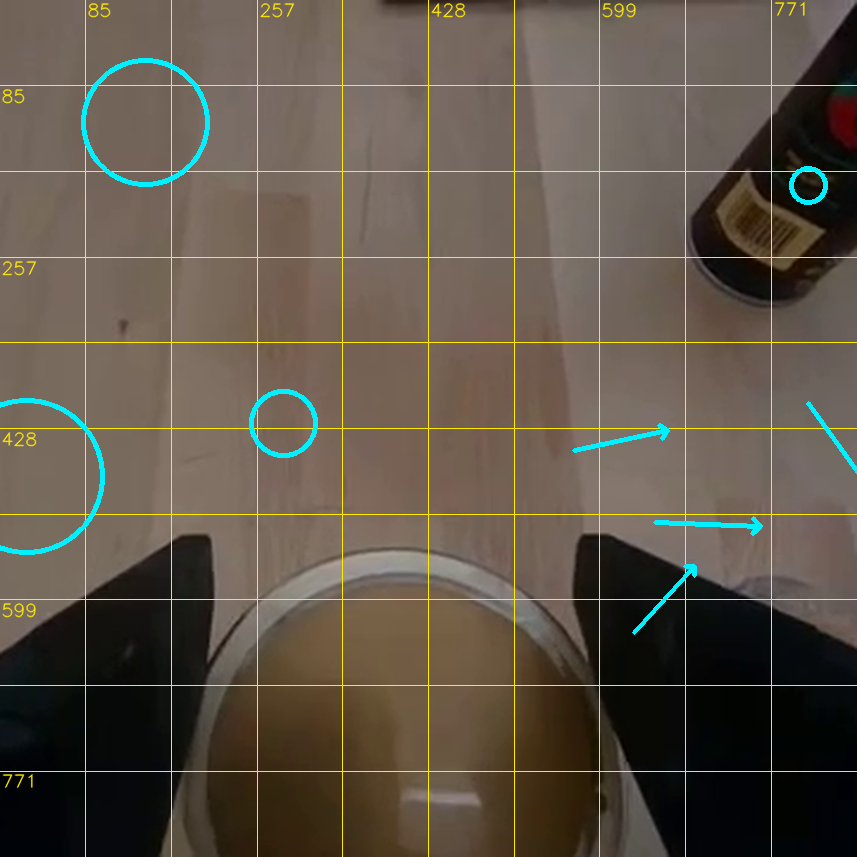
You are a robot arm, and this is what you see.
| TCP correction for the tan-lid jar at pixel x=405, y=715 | 0.0 inches right, 0.6 inches down |
